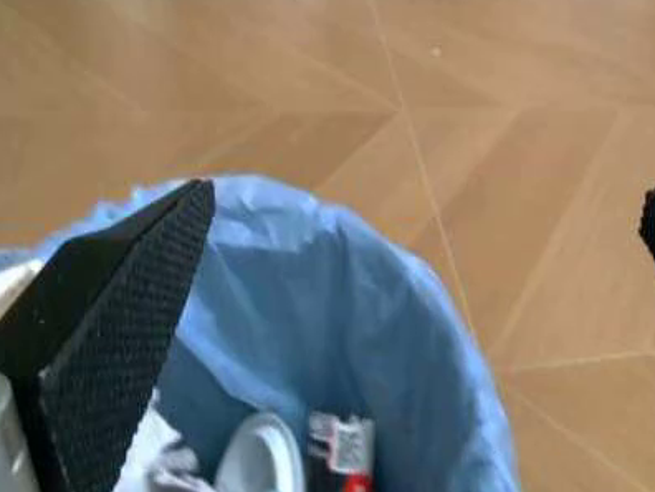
Distance from the blue bag at [389, 340] to point [286, 424], in mm? Reply in plain English. -> Taking depth into account, point [286, 424] and the blue bag at [389, 340] are 107 millimetres apart.
Please verify whether the lens is less than 700 millimetres from the blue bag at [389, 340]. -> Yes
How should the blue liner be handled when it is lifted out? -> Gently, to avoid tearing it
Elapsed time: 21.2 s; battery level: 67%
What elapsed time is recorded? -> The recorded elapsed time is 21.2 s.
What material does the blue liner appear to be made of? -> Thin plastic
Point [439, 28]: more than 1500 millimetres from the lens or not? -> No
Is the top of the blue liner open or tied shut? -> Open
